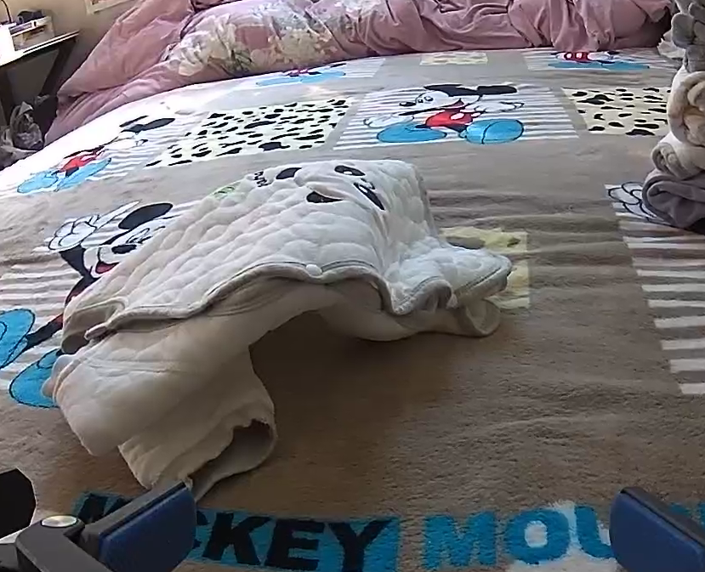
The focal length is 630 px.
> Please compare point (x=383, y=106) and point (x=277, y=302) and say which is nearer to the camera.
Point (x=277, y=302)
> Please compare point (x=592, y=157) and point (x=535, y=65) and say which is nearer to the camera.
Point (x=592, y=157)
> Please compare point (x=281, y=31) and point (x=100, y=426) and say which is nearer to the camera.
Point (x=100, y=426)
> Please tell me the depth of point (x=544, y=264) as seen from the camera.
457 millimeters
> Distance between point (x=592, y=157) and point (x=383, y=106) please
401 millimeters
